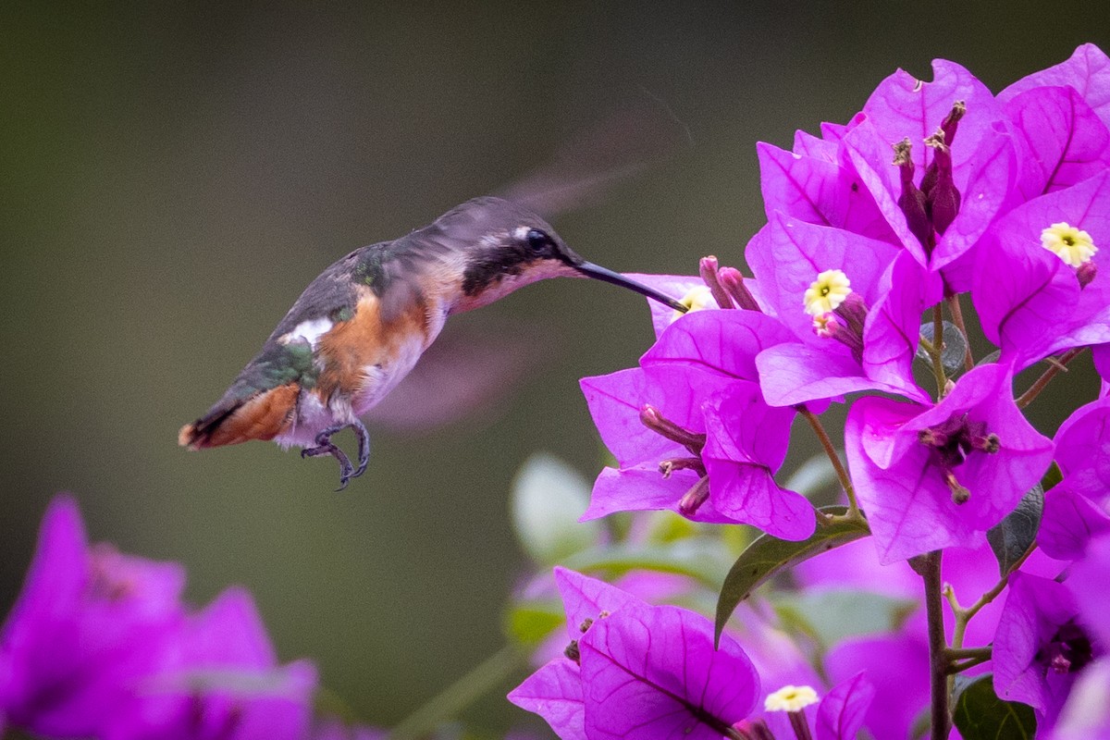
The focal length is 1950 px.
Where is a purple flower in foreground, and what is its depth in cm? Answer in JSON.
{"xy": [699, 428], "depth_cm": 23.8}
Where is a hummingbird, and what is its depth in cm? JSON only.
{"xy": [382, 326], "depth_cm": 32.8}
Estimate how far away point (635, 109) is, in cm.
31.5
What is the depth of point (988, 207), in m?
0.231
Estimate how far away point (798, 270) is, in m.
0.233
